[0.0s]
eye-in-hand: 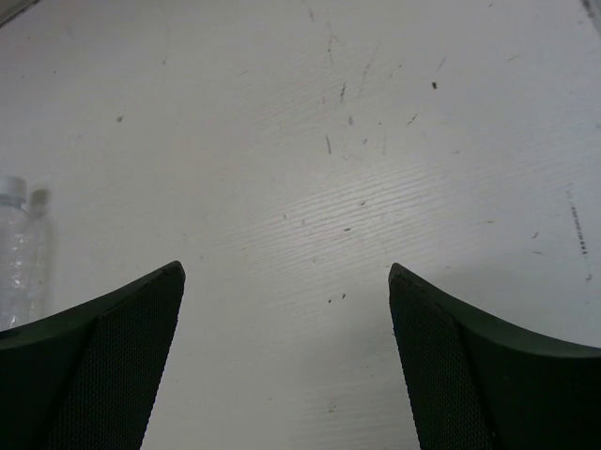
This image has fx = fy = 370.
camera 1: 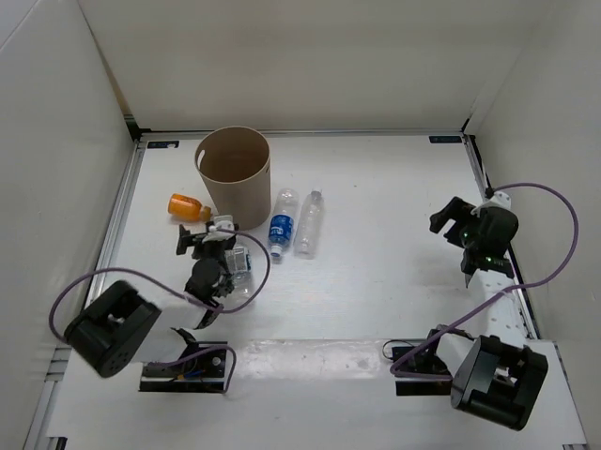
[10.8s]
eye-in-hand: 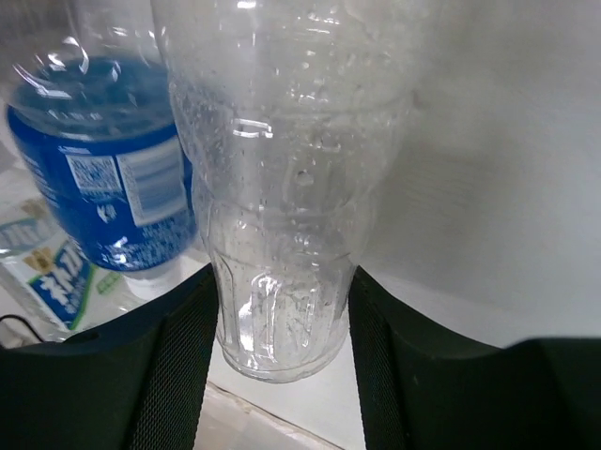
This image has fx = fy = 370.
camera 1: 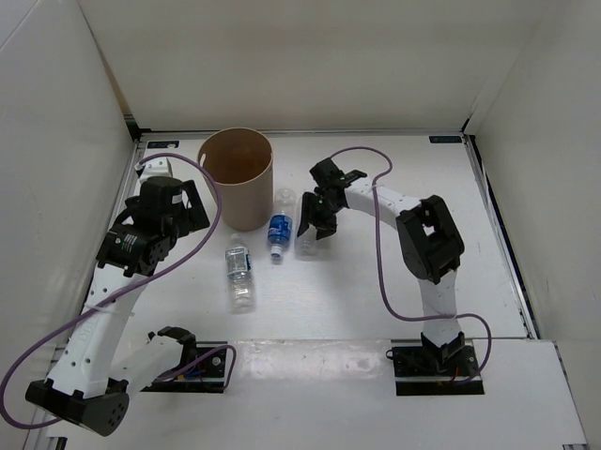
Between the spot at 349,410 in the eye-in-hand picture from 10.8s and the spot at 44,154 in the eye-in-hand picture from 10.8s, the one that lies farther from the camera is the spot at 349,410 in the eye-in-hand picture from 10.8s.
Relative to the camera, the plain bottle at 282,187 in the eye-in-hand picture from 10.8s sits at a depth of 130 mm.
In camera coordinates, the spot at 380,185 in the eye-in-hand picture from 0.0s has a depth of 265 mm.
